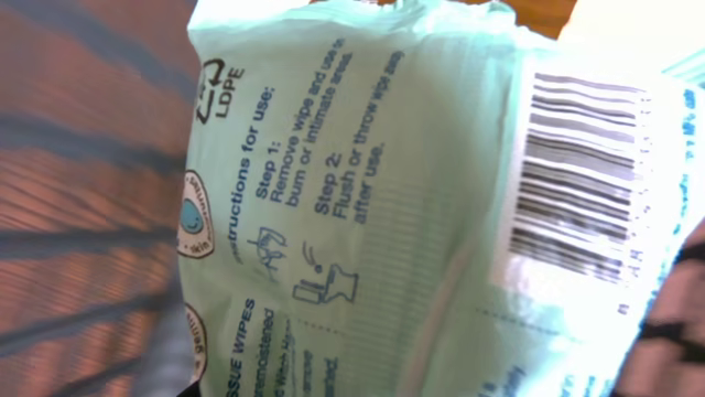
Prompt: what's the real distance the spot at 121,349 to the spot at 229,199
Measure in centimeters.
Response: 15.8 centimeters

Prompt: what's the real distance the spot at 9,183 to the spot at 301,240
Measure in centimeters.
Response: 10.5 centimeters

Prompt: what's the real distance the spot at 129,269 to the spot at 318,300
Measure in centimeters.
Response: 14.1 centimeters

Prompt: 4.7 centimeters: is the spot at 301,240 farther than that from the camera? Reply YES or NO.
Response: YES

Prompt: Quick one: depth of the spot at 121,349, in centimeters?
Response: 17.4 centimeters

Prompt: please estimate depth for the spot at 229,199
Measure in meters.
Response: 0.068 meters

